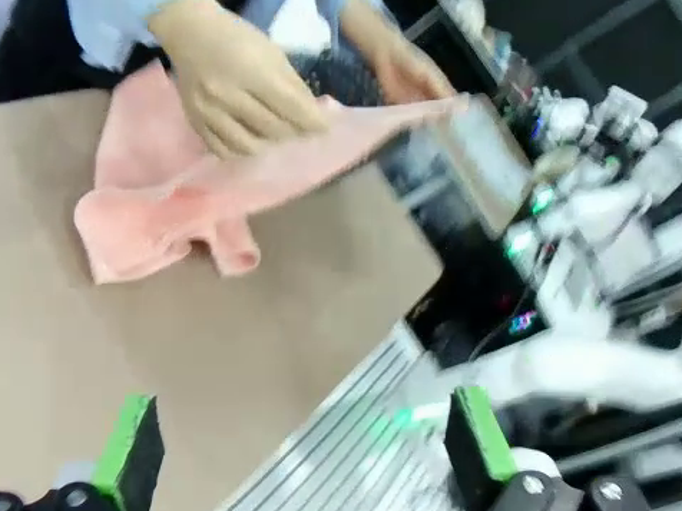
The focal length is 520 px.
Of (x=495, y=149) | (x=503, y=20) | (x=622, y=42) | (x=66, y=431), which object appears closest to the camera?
(x=66, y=431)

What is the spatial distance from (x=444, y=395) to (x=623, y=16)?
4.187m

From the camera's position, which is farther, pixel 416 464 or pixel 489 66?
pixel 489 66

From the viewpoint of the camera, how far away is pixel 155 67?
76.5cm

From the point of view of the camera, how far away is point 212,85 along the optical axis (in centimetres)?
40.7

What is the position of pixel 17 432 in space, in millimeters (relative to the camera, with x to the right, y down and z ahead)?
(-328, 183, 437)

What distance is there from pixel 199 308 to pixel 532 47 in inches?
176.41

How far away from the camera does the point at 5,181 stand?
537 millimetres

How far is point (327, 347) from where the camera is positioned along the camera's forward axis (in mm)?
830

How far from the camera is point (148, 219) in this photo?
0.670m

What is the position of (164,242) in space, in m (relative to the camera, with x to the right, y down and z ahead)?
(-0.237, -0.018, 0.670)

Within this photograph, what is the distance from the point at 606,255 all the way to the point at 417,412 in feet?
7.313

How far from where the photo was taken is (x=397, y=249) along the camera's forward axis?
1124 mm

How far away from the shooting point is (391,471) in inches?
39.94

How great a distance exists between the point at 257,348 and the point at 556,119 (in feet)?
5.680

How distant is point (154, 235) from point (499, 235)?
164.4cm

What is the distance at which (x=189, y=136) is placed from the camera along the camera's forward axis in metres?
0.809

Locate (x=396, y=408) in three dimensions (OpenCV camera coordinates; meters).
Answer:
(0.124, 0.337, 1.108)

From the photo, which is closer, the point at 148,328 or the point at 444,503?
the point at 148,328

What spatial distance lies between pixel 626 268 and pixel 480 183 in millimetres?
1324

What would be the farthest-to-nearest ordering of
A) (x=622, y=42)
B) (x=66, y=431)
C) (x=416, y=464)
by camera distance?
(x=622, y=42), (x=416, y=464), (x=66, y=431)

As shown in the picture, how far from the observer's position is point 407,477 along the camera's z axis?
1038 mm

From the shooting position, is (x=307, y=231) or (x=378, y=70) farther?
(x=307, y=231)
